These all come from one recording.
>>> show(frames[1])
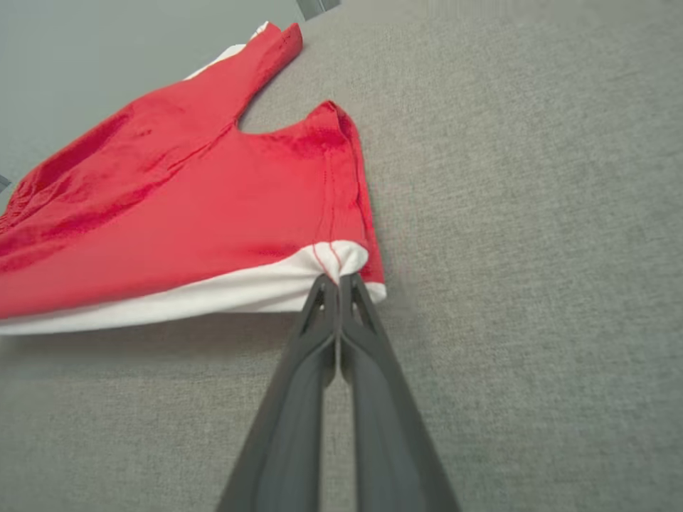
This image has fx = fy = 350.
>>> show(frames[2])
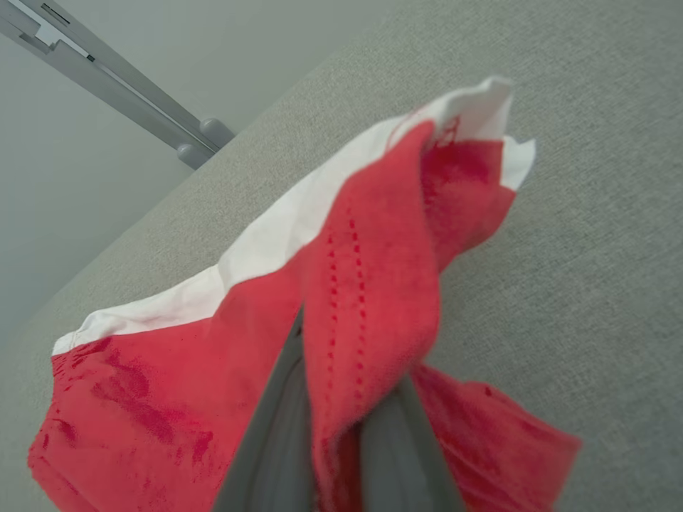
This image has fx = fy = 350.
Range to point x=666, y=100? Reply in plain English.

The camera is 0.151 m from point x=666, y=100.

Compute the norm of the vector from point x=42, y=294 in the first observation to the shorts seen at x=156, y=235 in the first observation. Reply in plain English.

Estimated: 0.071 m.

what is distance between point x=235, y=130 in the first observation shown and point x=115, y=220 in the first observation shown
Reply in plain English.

That's roughly 0.104 m.

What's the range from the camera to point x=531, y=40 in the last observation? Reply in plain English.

0.191 m from the camera.

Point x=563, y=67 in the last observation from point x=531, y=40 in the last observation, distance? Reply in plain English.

About 0.027 m, straight-line.

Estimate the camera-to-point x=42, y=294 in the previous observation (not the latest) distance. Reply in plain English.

0.189 m from the camera.

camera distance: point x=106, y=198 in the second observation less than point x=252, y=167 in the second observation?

no

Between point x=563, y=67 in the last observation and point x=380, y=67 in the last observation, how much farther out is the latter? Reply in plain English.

That's about 0.058 m.

